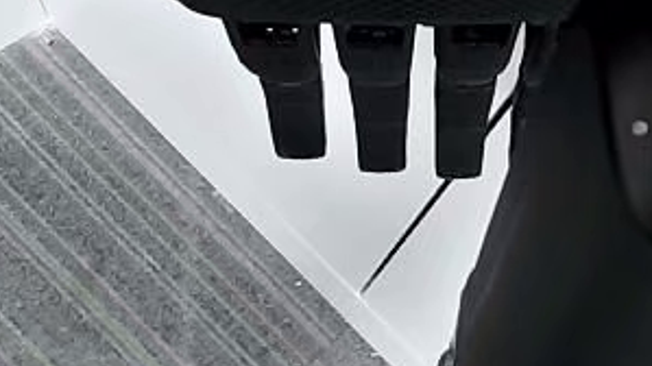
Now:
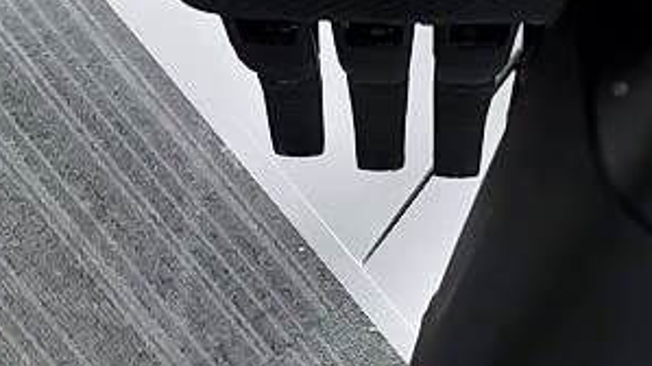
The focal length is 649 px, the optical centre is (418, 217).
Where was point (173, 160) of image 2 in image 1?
[166, 208]
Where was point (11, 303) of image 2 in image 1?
[20, 363]
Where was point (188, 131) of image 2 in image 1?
[179, 179]
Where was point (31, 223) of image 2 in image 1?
[32, 282]
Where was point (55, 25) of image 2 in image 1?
[39, 87]
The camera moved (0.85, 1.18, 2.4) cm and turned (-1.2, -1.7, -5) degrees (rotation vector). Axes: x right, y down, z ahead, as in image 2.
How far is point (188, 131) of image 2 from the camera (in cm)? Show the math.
Match in image 1: (179, 179)
Lens distortion: small
Corrected for the turn = (179, 179) rotated by (1.2, 1.7, 5) degrees = (205, 146)
Parallax in x = 205 - 188 = 17 px
Pixels from centre = 205 - 418 = -213 px
Depth = (focal length · move right - pixels from centre · move ahead) / parallax = (649 · 0.85 - (-213) · 2.4) / 17 = (551.65 - (-511.2)) / 17 = 1062.85 / 17 = 62.5 cm
